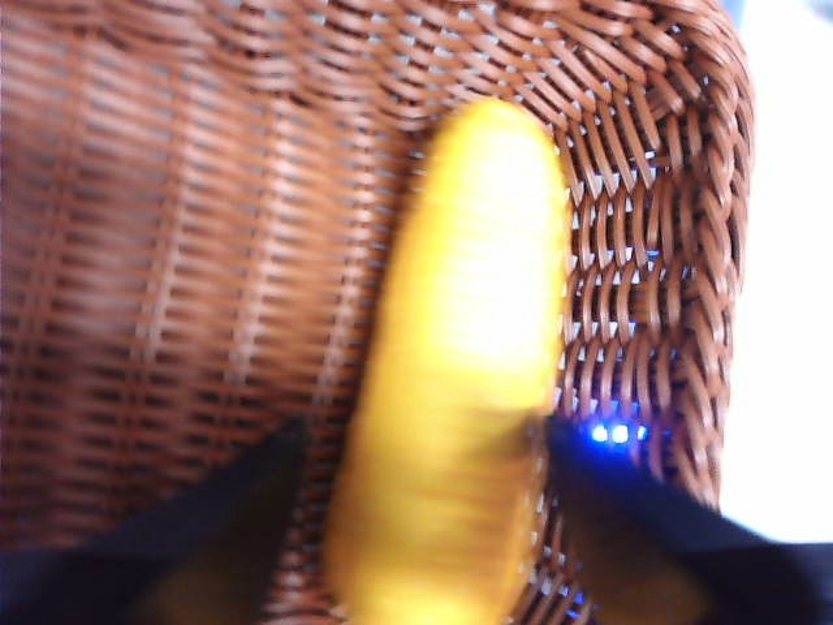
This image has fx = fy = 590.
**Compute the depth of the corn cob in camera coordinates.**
5 in.

